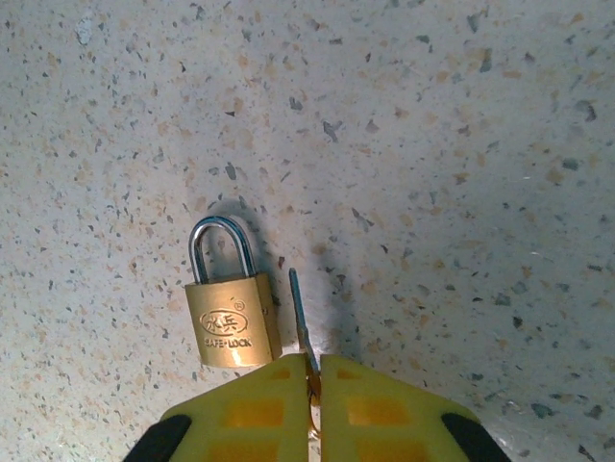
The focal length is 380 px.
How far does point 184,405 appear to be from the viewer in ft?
0.22

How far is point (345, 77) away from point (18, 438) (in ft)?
0.69

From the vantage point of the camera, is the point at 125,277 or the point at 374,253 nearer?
the point at 374,253

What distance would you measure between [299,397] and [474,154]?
63 millimetres

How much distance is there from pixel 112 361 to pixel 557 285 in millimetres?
144

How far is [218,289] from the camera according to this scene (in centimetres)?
10.2

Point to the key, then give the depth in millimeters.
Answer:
(299, 312), 98 millimeters

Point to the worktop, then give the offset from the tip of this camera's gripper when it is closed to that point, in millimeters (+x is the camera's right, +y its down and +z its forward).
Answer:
(461, 144), offset (33, -55, -10)

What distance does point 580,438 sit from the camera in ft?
0.27

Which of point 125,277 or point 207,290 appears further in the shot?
point 125,277

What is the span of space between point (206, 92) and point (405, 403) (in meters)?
0.09

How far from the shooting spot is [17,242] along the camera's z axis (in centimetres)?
15.2

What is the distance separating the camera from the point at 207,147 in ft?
0.36

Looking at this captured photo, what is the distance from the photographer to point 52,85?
0.13m

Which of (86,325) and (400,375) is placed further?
(86,325)

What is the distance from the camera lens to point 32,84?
0.446ft

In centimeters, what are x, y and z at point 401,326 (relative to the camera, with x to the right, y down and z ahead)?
(2.3, 2.3, 9.5)

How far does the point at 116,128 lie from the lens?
0.402ft

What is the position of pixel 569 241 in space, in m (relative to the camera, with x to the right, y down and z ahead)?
(0.054, 0.001, 0.078)

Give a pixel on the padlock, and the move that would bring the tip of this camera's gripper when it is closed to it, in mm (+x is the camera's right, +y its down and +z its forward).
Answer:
(232, 326), offset (-22, -10, 9)
